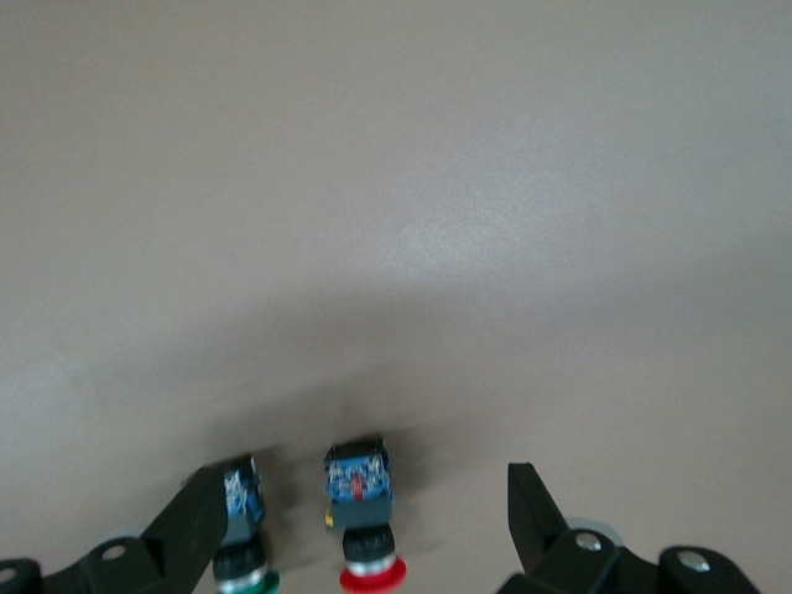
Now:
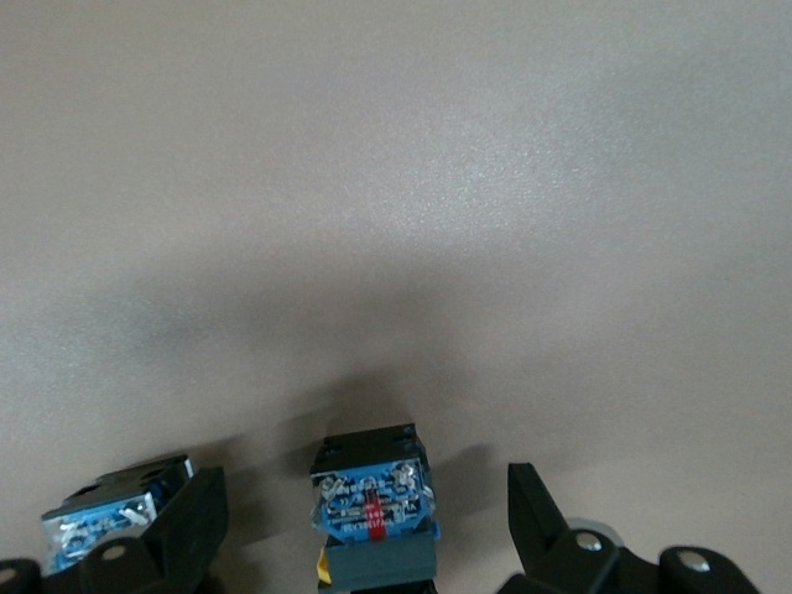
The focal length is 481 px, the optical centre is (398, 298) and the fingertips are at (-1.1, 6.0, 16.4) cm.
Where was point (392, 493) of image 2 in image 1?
[367, 475]
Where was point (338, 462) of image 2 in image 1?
[338, 458]
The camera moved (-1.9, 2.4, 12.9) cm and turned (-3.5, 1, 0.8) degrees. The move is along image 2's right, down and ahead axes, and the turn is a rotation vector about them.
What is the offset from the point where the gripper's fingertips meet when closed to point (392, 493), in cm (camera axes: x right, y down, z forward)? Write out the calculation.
Same point in image 1: (367, 475)
Lens distortion: small
Without the rotation = (367, 475) rotated by (3.5, -1, -0.8) degrees = (361, 443)
Disparity in y = 443 - 493 = -50 px
Pixels from centre = 443 - 298 = 145 px
Depth = (focal length × move down - pixels from centre × move ahead) / disparity = (481 × 2.4 - 145 × 12.9) / (-50) = (1154.4 - 1870.5) / (-50) = -716.1 / (-50) = 14.3 cm
Right of the camera = (x - centre x) × depth / focal length = (392 - 398) × 14.3 / 481 = -0.2 cm
Down from the camera = (y - centre y) × depth / focal length = (493 - 298) × 14.3 / 481 = 5.8 cm
From the fingertips = (right, down, depth) - fingertips = (-0.2, 5.8, 14.3) - (-1.1, 6.0, 16.4) = (0.9, -0.2, -2.1) cm
Between the fingers? yes
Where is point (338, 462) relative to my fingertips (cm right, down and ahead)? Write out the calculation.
Same point in image 1: (338, 458)
Lens distortion: small
Without the rotation = (338, 458) rotated by (3.5, -1, -0.8) degrees = (333, 427)
Disparity in y = 427 - 462 = -35 px
Pixels from centre = 427 - 298 = 129 px
Depth = (focal length × move down - pixels from centre × move ahead) / disparity = (481 × 2.4 - 129 × 12.9) / (-35) = (1154.4 - 1664.1) / (-35) = -509.7 / (-35) = 14.6 cm
Right of the camera = (x - centre x) × depth / focal length = (338 - 398) × 14.6 / 481 = -1.8 cm
Down from the camera = (y - centre y) × depth / focal length = (462 - 298) × 14.6 / 481 = 5.0 cm
From the fingertips = (right, down, depth) - fingertips = (-1.8, 5.0, 14.6) - (-1.1, 6.0, 16.4) = (-0.7, -1.0, -1.8) cm
Between the fingers? maybe
